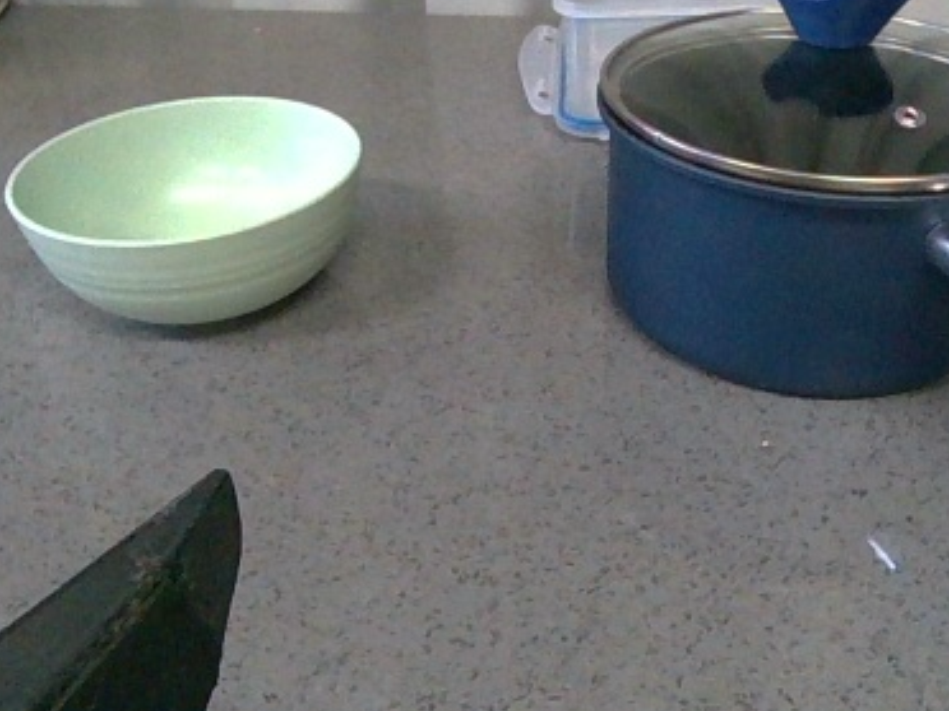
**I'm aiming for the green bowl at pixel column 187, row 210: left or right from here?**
left

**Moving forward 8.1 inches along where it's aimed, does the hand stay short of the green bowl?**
yes

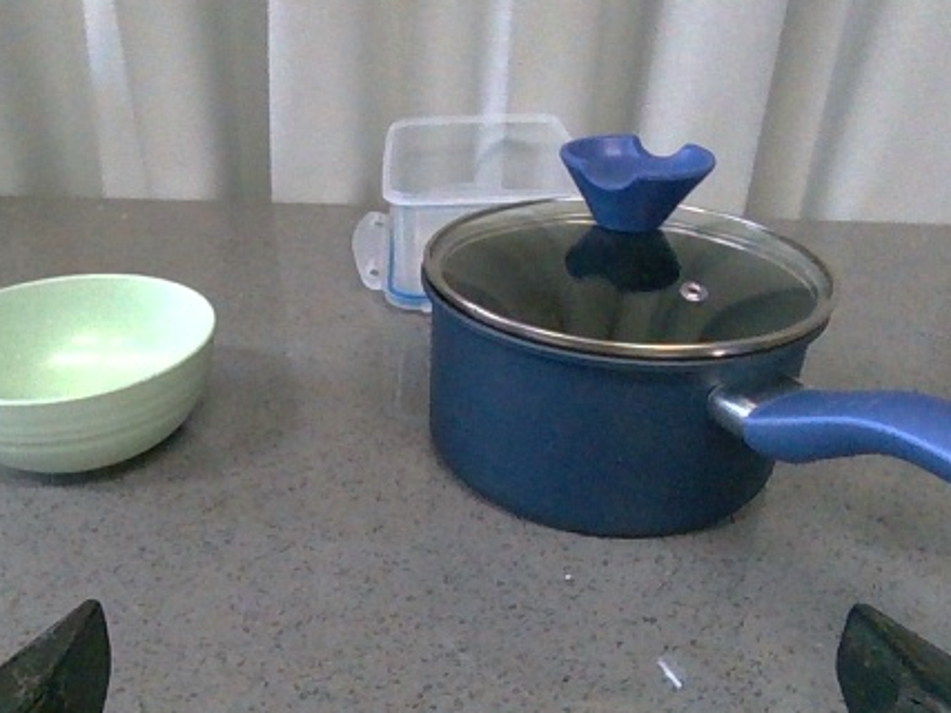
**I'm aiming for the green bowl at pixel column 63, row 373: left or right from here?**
left

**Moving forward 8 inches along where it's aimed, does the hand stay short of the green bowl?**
yes

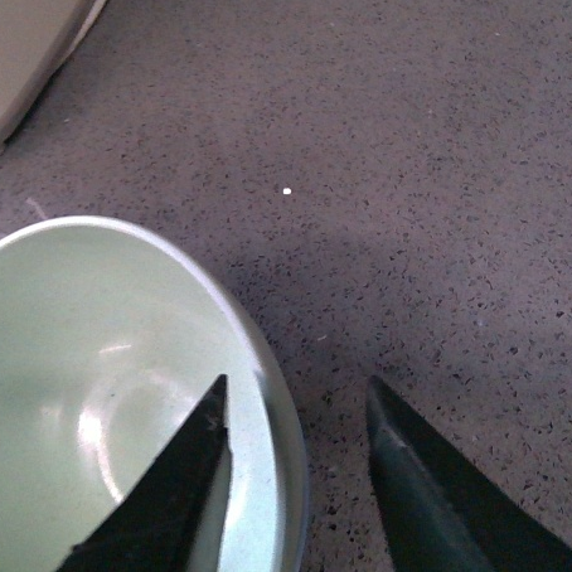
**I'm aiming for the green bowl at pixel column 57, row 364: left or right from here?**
left

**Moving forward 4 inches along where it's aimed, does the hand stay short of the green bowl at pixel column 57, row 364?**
no

